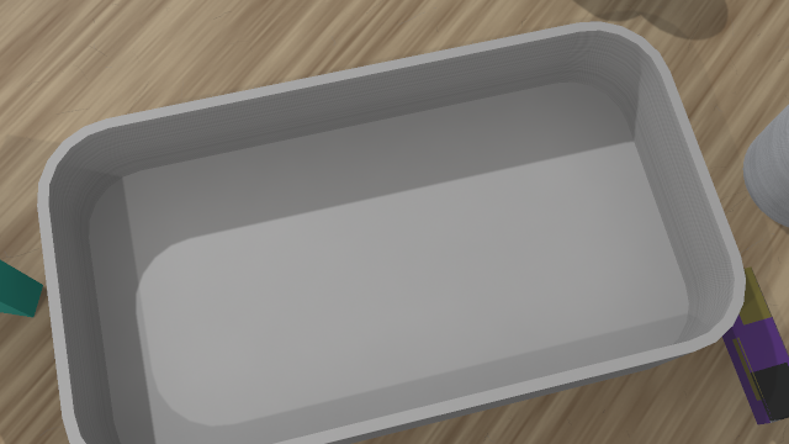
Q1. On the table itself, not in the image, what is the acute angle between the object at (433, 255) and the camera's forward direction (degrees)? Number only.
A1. 71

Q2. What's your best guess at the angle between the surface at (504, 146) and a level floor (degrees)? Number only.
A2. 0

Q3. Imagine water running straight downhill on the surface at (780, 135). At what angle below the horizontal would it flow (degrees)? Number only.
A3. 89

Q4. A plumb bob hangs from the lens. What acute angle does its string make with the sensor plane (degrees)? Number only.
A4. 72

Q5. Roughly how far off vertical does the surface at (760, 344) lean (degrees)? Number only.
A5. 90

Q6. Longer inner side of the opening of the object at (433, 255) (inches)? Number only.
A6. 9.5

